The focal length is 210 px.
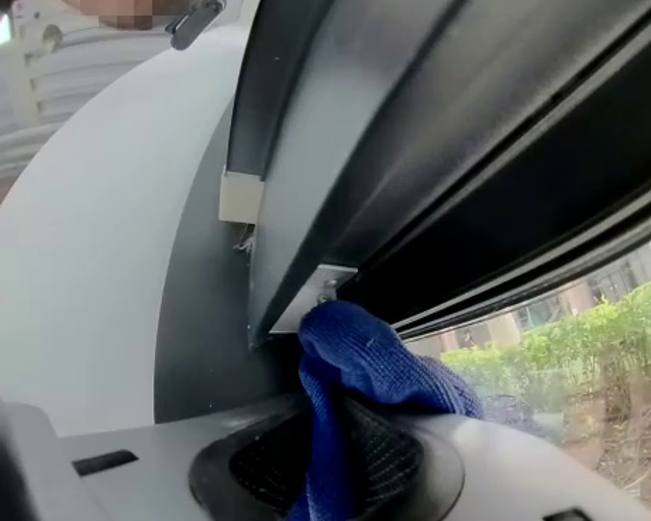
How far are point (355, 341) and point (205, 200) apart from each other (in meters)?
0.13

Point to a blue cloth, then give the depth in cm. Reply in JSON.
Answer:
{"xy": [369, 363], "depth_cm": 7.7}

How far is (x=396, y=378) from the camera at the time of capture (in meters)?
0.07

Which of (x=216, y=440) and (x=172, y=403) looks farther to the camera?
(x=172, y=403)

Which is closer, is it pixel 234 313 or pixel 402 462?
pixel 402 462

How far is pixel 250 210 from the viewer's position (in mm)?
110

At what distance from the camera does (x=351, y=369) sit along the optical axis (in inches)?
3.22

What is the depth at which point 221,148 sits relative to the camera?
0.528 feet

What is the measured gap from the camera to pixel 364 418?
76mm

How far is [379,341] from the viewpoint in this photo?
0.263ft

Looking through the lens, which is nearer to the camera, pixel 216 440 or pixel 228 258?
pixel 216 440

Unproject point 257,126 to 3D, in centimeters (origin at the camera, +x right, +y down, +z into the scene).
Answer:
(-2.7, -5.5, 7.8)

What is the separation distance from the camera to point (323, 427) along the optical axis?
86 millimetres

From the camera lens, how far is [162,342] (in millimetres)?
82

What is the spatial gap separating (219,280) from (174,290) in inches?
0.95

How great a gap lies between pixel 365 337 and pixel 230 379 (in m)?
0.07

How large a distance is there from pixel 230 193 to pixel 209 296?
0.05 meters

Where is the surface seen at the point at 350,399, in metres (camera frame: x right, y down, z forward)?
(0.011, 0.066, 0.087)
